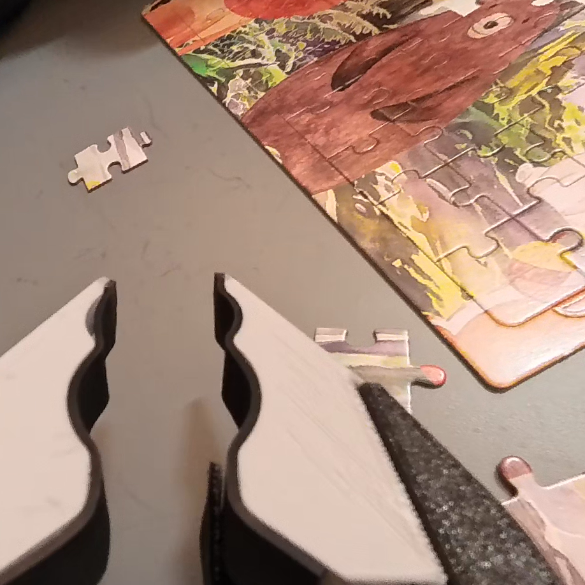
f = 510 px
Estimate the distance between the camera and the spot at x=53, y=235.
The spot at x=53, y=235 has a depth from the camera of 0.234 m.
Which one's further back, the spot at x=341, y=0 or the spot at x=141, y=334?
Comparing the spot at x=141, y=334 and the spot at x=341, y=0, the more distant object is the spot at x=341, y=0.
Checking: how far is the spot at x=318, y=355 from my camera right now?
Looking through the camera, the spot at x=318, y=355 is about 0.105 m away.
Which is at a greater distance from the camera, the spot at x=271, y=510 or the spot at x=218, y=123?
Comparing the spot at x=218, y=123 and the spot at x=271, y=510, the more distant object is the spot at x=218, y=123.
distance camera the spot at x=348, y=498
Along the camera's viewing axis, the spot at x=348, y=498 is 0.075 m out.
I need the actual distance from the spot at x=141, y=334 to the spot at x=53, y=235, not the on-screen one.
The spot at x=141, y=334 and the spot at x=53, y=235 are 0.080 m apart.
